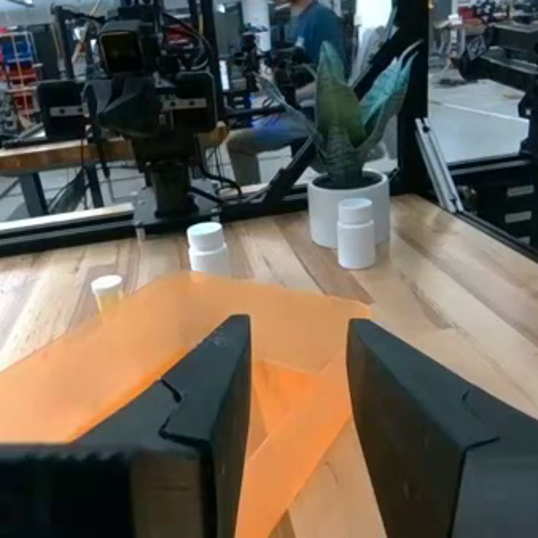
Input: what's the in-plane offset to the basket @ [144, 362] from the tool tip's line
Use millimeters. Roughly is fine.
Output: About 108 millimetres left and 178 millimetres down.
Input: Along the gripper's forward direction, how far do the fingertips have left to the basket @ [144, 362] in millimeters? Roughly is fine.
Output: I'd say 283 millimetres.
